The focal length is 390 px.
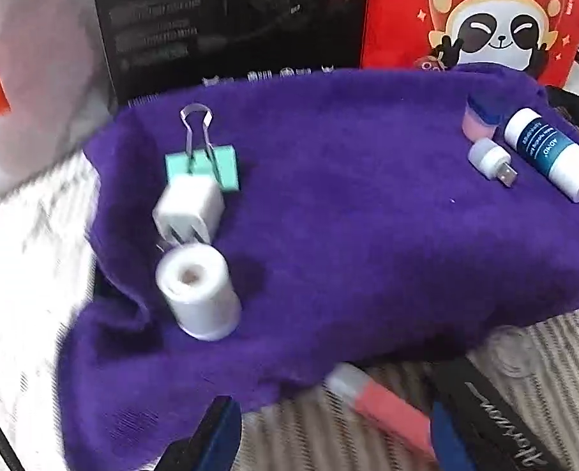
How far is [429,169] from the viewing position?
0.245 meters

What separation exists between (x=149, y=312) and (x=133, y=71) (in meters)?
0.220

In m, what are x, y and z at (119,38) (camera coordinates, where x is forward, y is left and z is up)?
(0.256, 0.133, 0.156)

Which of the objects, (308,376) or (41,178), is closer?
(308,376)

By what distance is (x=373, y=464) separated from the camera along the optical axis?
0.132 metres

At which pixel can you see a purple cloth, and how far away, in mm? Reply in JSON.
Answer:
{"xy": [343, 218], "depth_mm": 215}

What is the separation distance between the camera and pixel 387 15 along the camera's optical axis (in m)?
0.273

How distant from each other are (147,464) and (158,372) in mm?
47

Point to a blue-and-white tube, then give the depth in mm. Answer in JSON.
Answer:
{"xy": [553, 151], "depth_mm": 225}

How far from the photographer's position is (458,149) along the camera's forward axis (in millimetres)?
263

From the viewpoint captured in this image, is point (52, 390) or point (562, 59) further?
point (562, 59)

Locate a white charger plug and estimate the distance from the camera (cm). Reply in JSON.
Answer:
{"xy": [189, 209], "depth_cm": 18.9}

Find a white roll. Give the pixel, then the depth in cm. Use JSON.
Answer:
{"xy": [199, 292], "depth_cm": 15.1}

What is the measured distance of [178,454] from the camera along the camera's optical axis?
0.264 ft

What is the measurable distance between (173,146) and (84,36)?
0.422 feet

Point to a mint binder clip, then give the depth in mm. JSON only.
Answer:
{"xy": [205, 161], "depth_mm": 227}

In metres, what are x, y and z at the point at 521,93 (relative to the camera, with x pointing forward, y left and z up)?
(0.282, -0.194, 0.133)

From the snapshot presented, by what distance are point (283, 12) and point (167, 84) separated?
107mm

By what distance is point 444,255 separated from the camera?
7.70 inches

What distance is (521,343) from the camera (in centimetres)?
16.2

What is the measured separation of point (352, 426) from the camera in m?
0.143

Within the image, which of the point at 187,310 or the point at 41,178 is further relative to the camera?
the point at 41,178

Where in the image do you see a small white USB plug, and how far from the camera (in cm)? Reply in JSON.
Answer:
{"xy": [493, 159], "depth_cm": 22.7}
